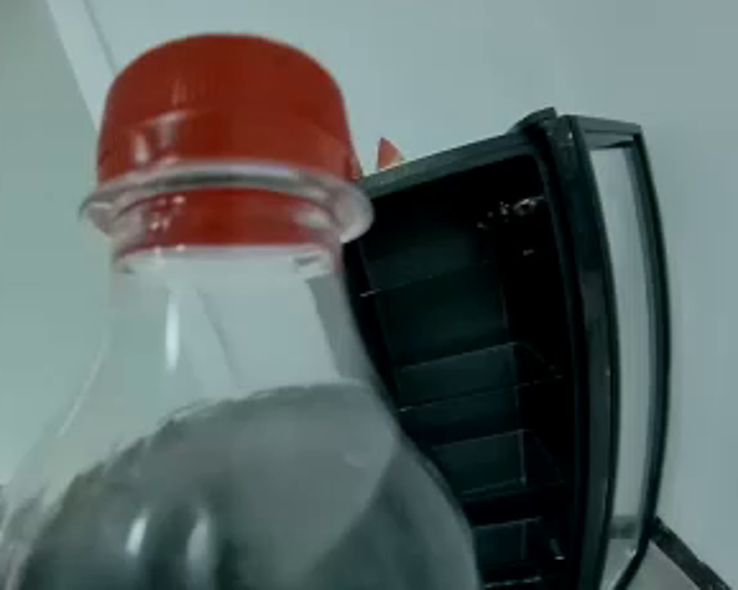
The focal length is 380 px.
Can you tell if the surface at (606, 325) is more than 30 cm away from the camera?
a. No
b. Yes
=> b
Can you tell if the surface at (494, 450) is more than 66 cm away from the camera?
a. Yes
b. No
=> a
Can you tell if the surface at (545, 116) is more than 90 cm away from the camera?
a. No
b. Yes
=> a
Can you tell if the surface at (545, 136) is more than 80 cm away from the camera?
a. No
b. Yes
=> a
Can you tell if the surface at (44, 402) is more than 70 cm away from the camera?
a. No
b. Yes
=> b
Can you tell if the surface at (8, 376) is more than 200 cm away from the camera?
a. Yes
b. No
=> b
